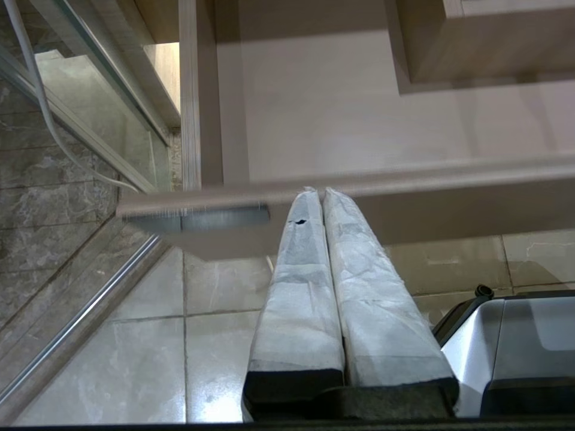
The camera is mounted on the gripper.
Operator: What is the distance between the camera and the surface at (196, 18) (cm)? Number only.
Robot: 40.2
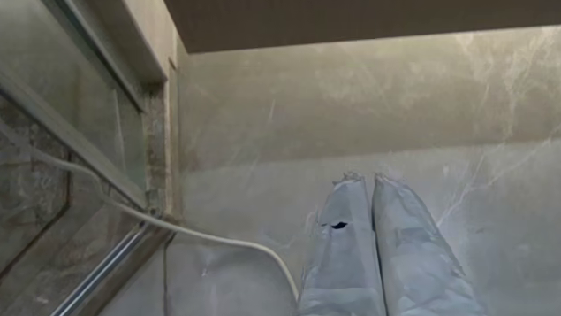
Operator: What is the distance between the camera and the surface at (211, 165) (cm)? Number only.
Robot: 77.3
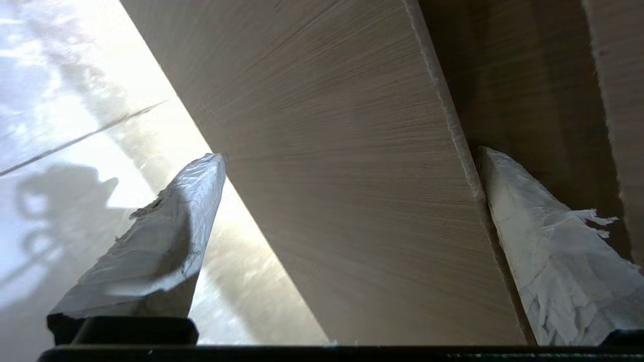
Operator: What is the distance between the camera and the surface at (65, 131) (cm)? Number only.
Robot: 49.4
